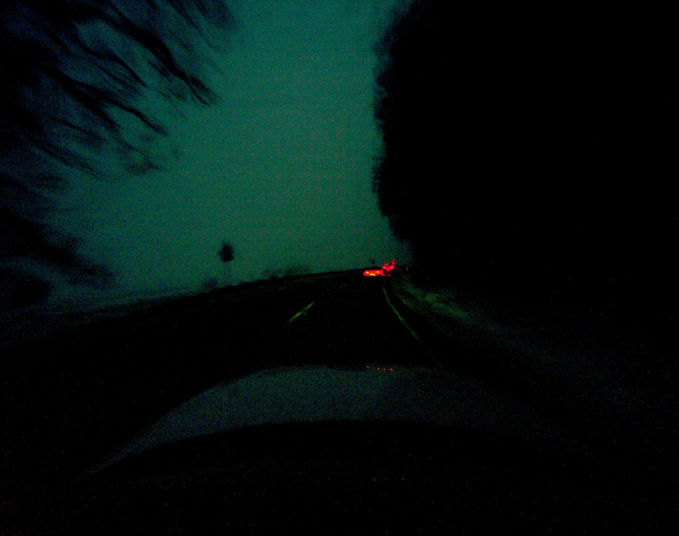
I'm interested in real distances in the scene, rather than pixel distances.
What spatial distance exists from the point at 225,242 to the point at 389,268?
105ft

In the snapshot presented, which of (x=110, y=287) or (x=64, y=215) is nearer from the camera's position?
(x=64, y=215)

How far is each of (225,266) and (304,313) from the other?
6.79m

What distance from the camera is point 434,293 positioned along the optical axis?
1388cm

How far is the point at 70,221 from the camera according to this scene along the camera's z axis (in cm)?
751

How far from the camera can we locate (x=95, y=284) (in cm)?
1198

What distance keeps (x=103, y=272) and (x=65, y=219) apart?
14.3ft

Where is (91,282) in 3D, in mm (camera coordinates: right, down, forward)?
(-10182, 634, 10222)

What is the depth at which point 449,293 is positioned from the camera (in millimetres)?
12826

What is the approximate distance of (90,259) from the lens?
9611mm

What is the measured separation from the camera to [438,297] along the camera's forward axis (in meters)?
12.8

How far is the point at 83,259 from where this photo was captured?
9500 mm

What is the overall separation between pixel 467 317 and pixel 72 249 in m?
14.1

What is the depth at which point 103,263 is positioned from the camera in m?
11.7

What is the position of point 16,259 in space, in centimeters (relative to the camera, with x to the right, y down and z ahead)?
(-1392, -30, 1080)

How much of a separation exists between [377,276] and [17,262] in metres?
26.2

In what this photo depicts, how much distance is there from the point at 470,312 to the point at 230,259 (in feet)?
36.9

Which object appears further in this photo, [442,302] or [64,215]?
[442,302]

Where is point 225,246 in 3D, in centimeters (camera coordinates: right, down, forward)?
(-608, -101, 1302)

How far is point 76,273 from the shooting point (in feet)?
34.4
